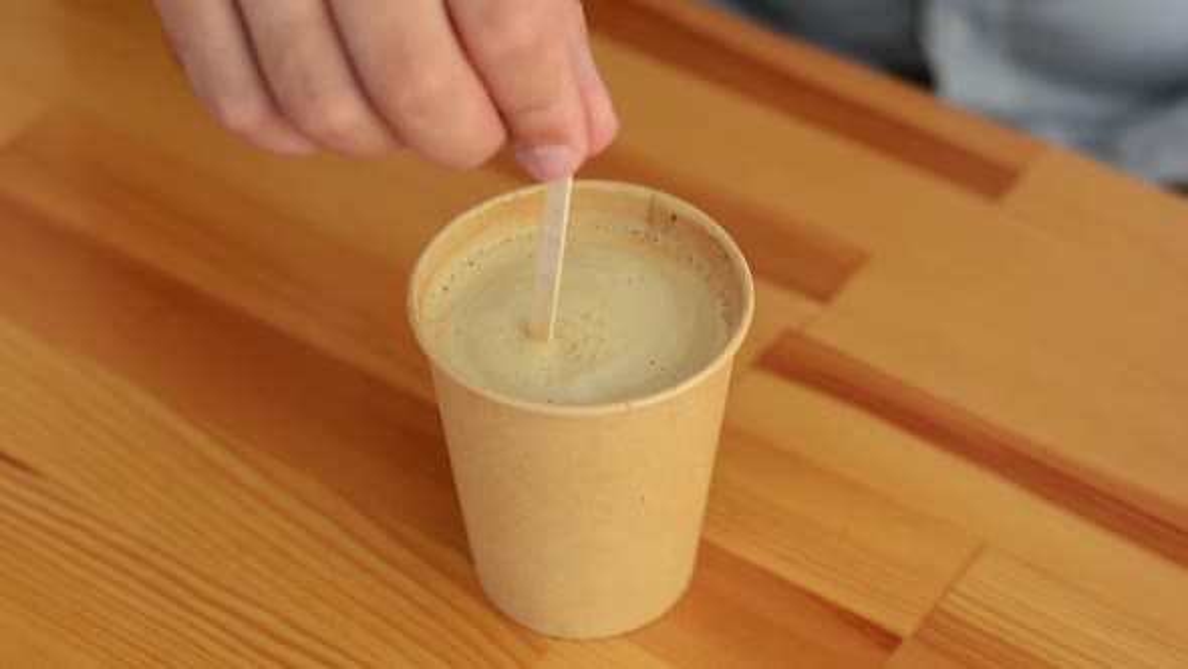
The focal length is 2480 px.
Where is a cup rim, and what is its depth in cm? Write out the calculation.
Position in the image: (607, 406)
Edges: (409, 309), (752, 301)
Span in the image = sqrt((752 - 409)^2 + (309 - 301)^2) = 343 px
True span: about 8.2 cm
Depth = focal length * true span / span in the image = 2480 * 8.2 / 343 = 59.3 cm
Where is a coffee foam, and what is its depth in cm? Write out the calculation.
Position in the image: (603, 315)
Edges: (425, 323), (735, 303)
Span in the image = sqrt((735 - 425)^2 + (323 - 303)^2) = 311 px
True span: about 7.5 cm
Depth = focal length * true span / span in the image = 2480 * 7.5 / 311 = 59.8 cm
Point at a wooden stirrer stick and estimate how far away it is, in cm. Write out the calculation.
Position in the image: (550, 258)
Edges: (540, 339), (560, 180)
Span in the image = sqrt((560 - 540)^2 + (339 - 180)^2) = 160 px
True span: about 3.6 cm
Depth = focal length * true span / span in the image = 2480 * 3.6 / 160 = 55.8 cm
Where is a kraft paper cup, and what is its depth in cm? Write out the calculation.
Position in the image: (582, 464)
Edges: (578, 182), (586, 637)
Span in the image = sqrt((586 - 578)^2 + (637 - 182)^2) = 455 px
True span: about 10.7 cm
Depth = focal length * true span / span in the image = 2480 * 10.7 / 455 = 58.3 cm
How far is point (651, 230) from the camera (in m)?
0.61
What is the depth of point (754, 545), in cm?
62.6
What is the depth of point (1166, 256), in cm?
69.7
